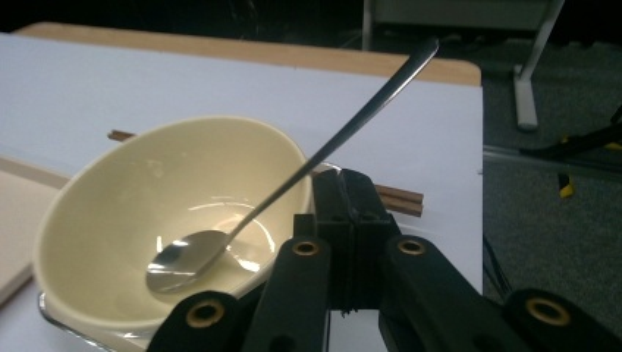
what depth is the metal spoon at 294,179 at 14.4 cm from the camera.
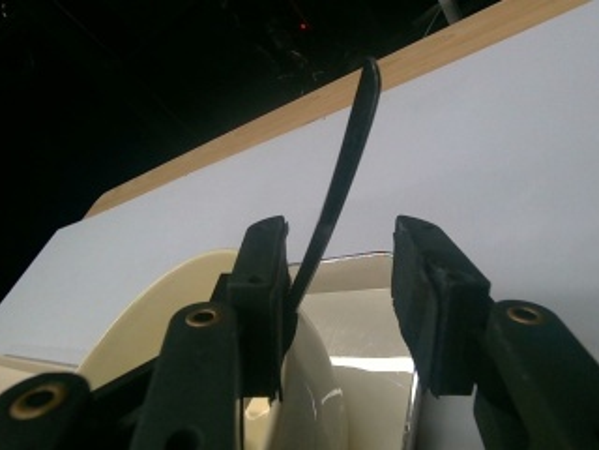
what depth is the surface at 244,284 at 7.3 cm from the camera.
